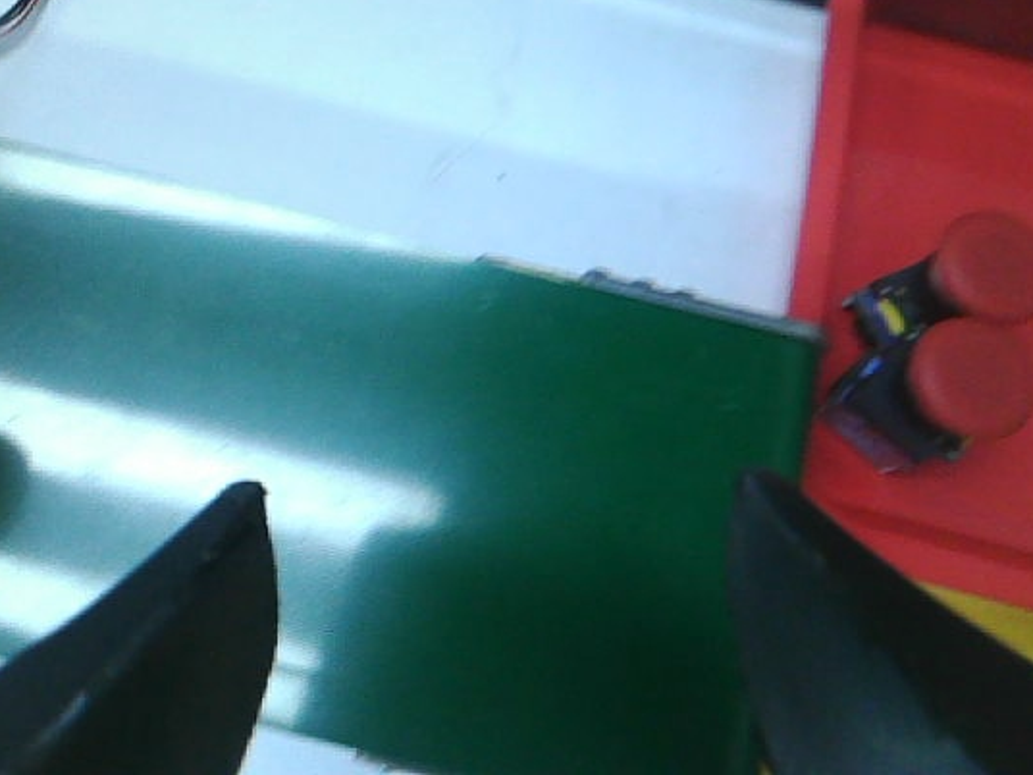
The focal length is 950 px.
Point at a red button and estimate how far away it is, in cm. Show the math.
Position in the image: (972, 380)
Edge pixels: (959, 433), (986, 325)
Size in pixels = √((986 − 959)² + (433 − 325)²) = 111 px
Real size ≈ 3.5 cm
Depth = focal length × real size ÷ size in pixels = 950 × 3.5 ÷ 111 = 30.0 cm
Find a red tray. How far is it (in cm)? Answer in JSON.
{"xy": [972, 95], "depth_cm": 40.2}
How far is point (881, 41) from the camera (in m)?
0.41
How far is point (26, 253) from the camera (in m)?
0.29
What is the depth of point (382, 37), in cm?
39.4
